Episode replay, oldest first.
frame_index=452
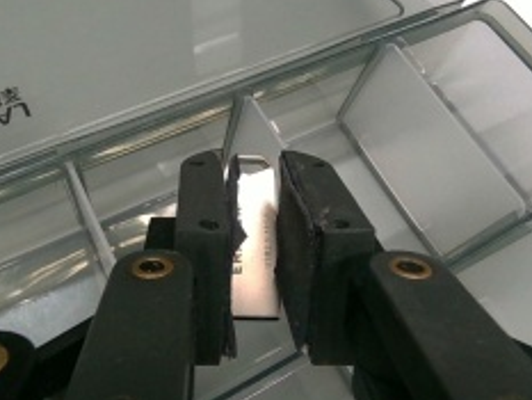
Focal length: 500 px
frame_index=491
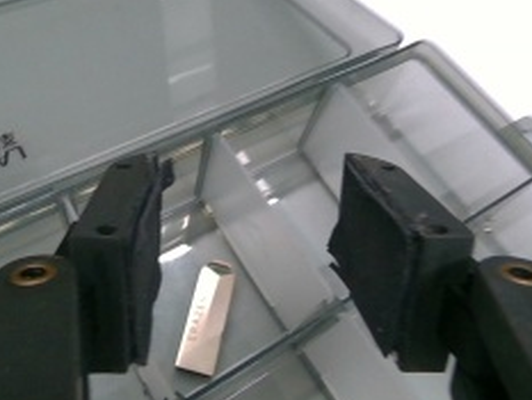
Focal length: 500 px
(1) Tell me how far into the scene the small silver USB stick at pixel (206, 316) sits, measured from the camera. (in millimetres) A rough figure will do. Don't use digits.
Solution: one hundred sixty-two millimetres
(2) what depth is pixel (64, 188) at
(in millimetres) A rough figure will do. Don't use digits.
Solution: one hundred thirty-three millimetres
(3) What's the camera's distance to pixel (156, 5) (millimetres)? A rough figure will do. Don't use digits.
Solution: two hundred twenty-four millimetres
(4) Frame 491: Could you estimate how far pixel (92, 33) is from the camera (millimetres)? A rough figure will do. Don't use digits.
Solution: two hundred eight millimetres
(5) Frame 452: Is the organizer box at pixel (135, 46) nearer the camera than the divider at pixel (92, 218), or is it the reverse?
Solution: the divider
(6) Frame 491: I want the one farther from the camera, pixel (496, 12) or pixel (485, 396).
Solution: pixel (496, 12)
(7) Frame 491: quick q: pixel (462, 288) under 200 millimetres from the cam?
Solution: yes
